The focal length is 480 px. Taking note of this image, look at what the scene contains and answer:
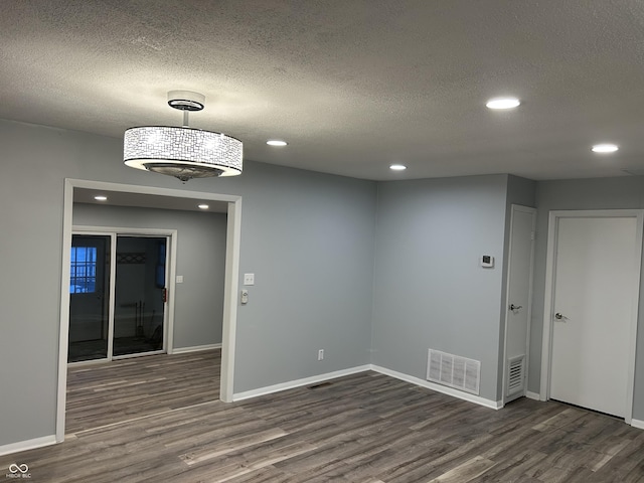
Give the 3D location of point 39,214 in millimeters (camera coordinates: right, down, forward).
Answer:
(-2110, -199, 3578)

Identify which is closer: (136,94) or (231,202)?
(136,94)

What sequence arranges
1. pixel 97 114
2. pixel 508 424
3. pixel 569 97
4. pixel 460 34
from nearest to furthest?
pixel 460 34, pixel 569 97, pixel 97 114, pixel 508 424

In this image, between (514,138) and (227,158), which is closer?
(227,158)

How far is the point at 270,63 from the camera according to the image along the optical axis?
6.75ft

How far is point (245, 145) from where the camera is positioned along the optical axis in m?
4.04

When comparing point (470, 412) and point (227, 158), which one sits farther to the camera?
point (470, 412)

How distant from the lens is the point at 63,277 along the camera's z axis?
3.70m

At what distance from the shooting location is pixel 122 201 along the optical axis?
6156mm

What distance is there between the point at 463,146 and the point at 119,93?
95.3 inches

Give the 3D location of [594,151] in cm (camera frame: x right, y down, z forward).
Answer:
(205, -68, 360)

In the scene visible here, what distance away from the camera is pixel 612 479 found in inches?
140

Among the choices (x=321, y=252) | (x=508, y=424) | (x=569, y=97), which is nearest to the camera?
(x=569, y=97)

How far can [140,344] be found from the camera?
7137mm

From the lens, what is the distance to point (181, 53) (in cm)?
199

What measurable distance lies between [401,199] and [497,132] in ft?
9.14

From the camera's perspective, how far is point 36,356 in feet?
11.8

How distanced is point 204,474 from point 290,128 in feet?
8.18

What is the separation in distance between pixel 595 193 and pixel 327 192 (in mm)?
2831

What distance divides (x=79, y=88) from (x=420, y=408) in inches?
163

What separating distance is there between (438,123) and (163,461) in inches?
121

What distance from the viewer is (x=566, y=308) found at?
5.21m

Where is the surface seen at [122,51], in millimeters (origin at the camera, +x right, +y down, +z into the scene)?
(-833, -791, 1997)
